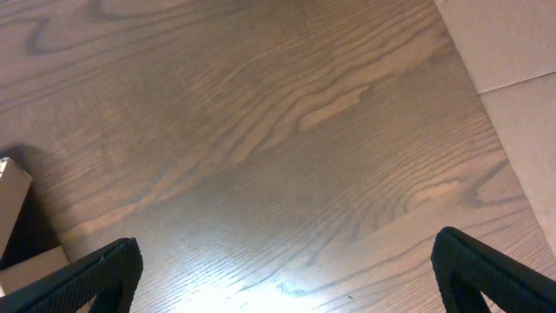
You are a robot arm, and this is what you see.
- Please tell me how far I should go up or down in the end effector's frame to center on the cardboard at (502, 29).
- 6.9 cm up
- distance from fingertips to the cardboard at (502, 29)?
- Around 44.9 cm
